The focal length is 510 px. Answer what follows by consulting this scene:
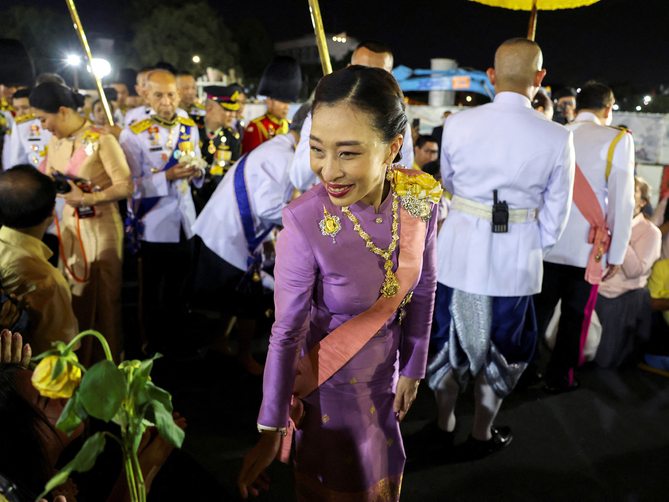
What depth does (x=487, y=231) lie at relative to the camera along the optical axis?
8.19 ft

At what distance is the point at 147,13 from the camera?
3184 cm

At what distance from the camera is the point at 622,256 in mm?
2995

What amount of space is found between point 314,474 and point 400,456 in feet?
0.95

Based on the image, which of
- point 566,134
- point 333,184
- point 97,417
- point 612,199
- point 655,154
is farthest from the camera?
point 655,154

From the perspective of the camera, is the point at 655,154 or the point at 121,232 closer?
the point at 121,232

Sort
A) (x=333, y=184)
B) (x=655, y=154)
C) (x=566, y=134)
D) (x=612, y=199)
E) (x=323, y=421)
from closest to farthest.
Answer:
(x=333, y=184) → (x=323, y=421) → (x=566, y=134) → (x=612, y=199) → (x=655, y=154)

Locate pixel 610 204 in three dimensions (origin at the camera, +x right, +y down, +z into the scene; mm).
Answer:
(1604, -272, 2932)

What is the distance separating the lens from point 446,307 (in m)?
2.76

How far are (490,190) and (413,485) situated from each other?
1467 millimetres

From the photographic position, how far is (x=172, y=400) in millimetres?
3161

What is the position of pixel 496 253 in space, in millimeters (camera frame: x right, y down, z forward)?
(792, 10, 2481)

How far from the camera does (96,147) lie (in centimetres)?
319

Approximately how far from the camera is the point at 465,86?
17.0 meters

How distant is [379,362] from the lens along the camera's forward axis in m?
1.54

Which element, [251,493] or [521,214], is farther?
[521,214]

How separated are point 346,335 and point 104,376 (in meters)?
0.80

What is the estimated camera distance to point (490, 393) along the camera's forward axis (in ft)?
8.56

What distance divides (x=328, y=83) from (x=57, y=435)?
1.12 metres

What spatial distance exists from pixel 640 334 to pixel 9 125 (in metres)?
6.08

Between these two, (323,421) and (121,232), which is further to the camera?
(121,232)

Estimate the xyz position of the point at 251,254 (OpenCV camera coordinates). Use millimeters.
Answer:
(-520, 24, 3202)

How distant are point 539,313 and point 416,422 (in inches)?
42.6
